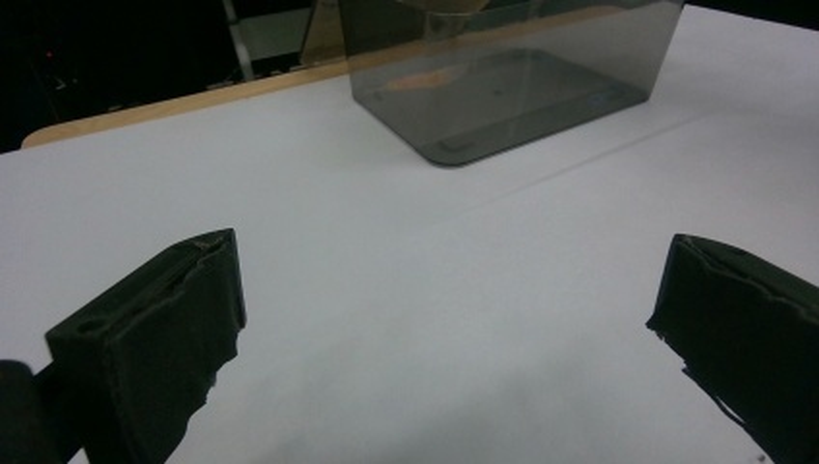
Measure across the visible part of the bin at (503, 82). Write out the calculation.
Real size ≈ 25.7 cm
Opposite edges: (350, 83), (655, 83)
Size in pixels = 655 - 350 = 305 px
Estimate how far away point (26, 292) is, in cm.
21.9
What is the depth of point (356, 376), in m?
0.177
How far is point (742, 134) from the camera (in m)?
0.314
